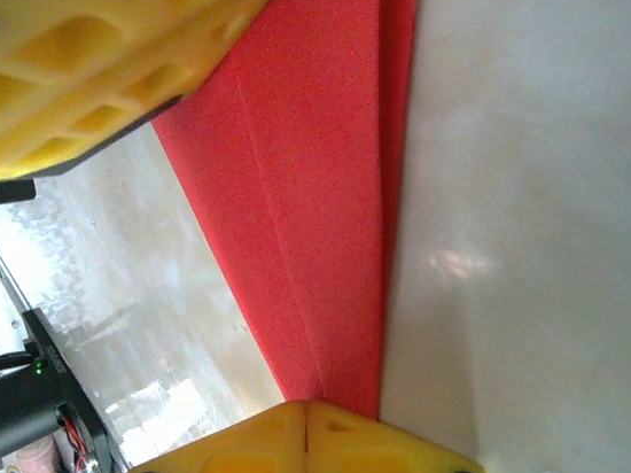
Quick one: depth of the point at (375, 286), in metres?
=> around 0.069 metres
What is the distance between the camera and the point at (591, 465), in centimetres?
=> around 5.2 centimetres
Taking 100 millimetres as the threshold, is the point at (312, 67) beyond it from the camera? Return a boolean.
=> false
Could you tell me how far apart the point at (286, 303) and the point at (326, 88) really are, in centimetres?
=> around 4.2 centimetres
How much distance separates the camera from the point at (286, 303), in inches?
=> around 3.5 inches
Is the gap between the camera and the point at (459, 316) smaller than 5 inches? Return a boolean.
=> true
